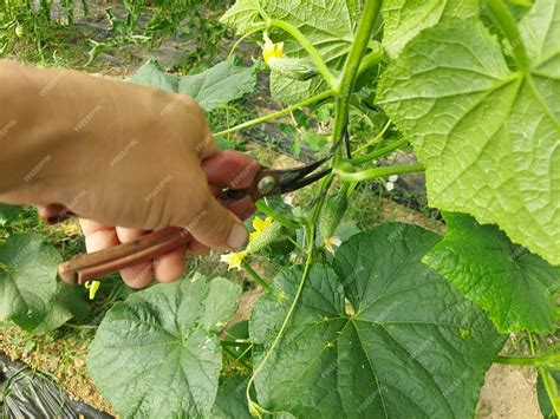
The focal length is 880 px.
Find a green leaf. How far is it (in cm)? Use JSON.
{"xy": [497, 275], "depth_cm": 56.9}
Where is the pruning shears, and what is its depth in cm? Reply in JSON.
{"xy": [183, 236], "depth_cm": 56.8}
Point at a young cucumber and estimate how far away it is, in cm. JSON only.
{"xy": [336, 207], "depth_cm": 60.7}
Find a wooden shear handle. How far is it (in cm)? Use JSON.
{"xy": [122, 255], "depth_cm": 55.0}
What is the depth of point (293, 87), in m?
0.667
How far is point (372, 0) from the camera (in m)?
0.477
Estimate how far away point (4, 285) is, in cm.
95.9
